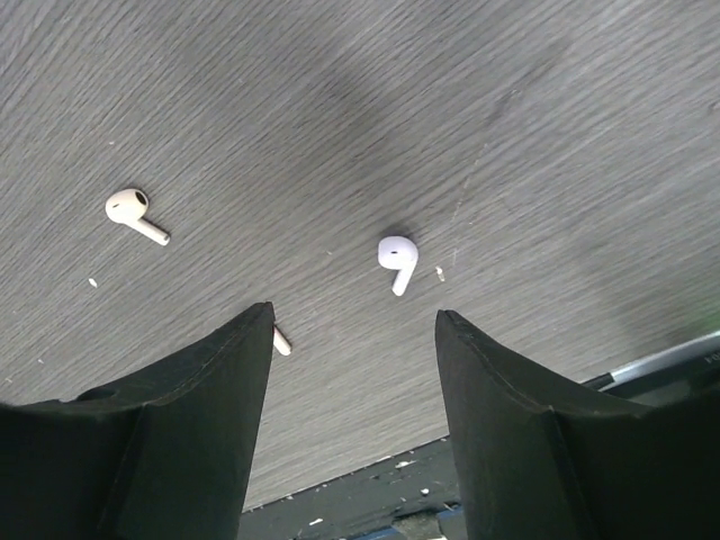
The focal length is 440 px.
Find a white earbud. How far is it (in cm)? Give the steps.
Pixel: (398, 255)
Edges: (381, 266), (415, 266)
Apparent span = 415 - 381 = 34 px
Physical span ~ 1.6 cm
Depth = focal length * physical span / apparent span = 440 * 1.6 / 34 = 20.7 cm
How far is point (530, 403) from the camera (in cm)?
7.1
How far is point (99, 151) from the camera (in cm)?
20.1
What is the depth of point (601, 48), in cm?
16.0
